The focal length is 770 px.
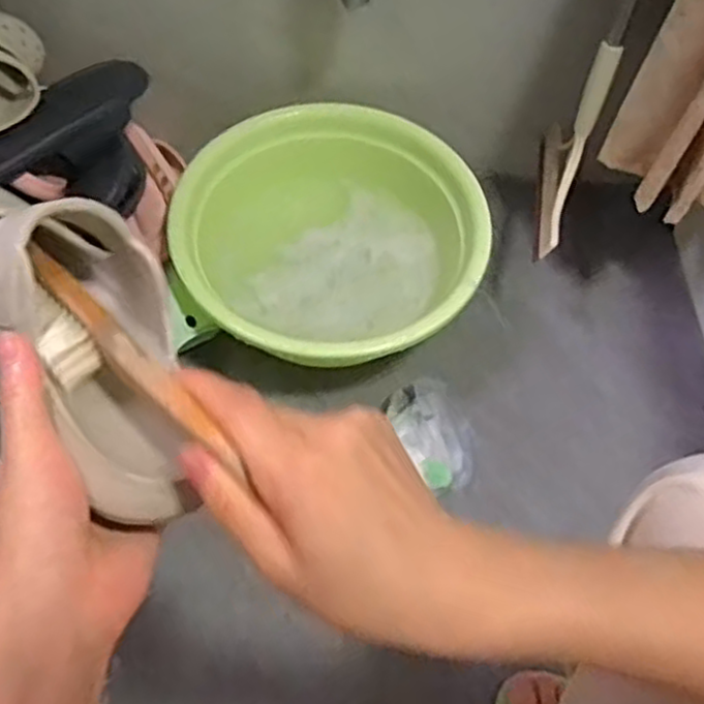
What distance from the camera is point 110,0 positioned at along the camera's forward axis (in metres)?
0.858

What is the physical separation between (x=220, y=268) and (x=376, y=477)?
0.674 metres

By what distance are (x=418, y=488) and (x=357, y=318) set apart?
59.3cm

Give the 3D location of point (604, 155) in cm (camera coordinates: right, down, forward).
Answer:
(28.6, -22.4, 84.8)

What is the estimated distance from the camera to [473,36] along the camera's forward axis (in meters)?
0.894

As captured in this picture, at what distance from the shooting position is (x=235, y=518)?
0.311m

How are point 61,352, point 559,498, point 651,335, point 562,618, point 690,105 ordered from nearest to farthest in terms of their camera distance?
point 562,618, point 61,352, point 690,105, point 559,498, point 651,335

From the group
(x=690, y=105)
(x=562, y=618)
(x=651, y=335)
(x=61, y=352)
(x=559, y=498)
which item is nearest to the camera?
(x=562, y=618)

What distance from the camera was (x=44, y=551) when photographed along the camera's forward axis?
31.4cm

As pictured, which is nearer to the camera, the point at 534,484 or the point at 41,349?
the point at 41,349

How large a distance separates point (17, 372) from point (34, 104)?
55.8cm

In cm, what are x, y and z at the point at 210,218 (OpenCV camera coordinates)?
(-18.9, -18.1, 100.4)

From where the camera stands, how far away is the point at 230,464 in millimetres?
313

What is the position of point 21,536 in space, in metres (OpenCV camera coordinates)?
(-0.130, 0.070, 0.312)

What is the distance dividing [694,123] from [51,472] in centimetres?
68.9

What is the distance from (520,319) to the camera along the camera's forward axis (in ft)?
3.137

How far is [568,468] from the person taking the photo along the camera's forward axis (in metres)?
0.879

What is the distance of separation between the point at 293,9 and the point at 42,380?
66.3 centimetres

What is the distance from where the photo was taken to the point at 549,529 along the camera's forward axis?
842mm

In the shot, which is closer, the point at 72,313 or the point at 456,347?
the point at 72,313

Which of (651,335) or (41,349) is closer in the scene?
(41,349)

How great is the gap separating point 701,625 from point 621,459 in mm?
589

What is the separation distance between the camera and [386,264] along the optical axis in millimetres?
958
